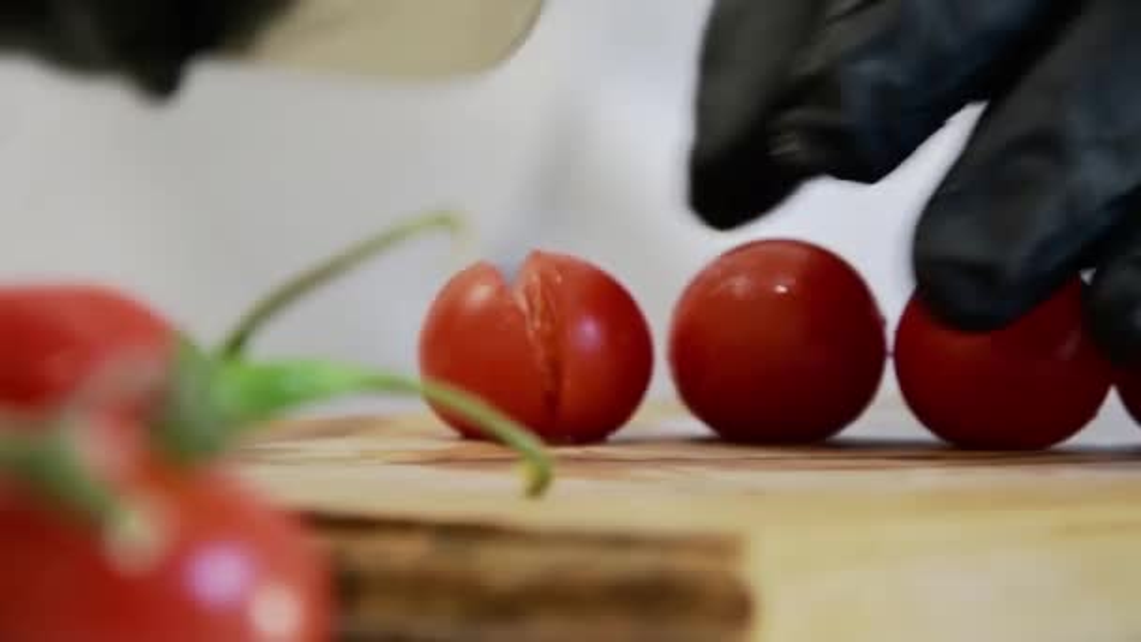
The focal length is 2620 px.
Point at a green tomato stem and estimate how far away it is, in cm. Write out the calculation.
Position in the image: (338, 380)
Edge pixels: (218, 372), (541, 443)
Size in the image = sqrt((541 - 218)^2 + (443 - 372)^2) = 331 px
True size ≈ 2.7 cm
Distance from the camera = focal length * true size / size in the image = 2620 * 2.7 / 331 = 21.4 cm
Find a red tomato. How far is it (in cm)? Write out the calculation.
Position in the image: (541, 346)
Edge pixels: (426, 320), (650, 372)
Size in the image = sqrt((650 - 426)^2 + (372 - 320)^2) = 230 px
True size ≈ 3.1 cm
Distance from the camera = focal length * true size / size in the image = 2620 * 3.1 / 230 = 35.3 cm
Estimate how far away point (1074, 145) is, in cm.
33.1
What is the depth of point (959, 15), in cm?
34.5
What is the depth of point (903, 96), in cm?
34.0
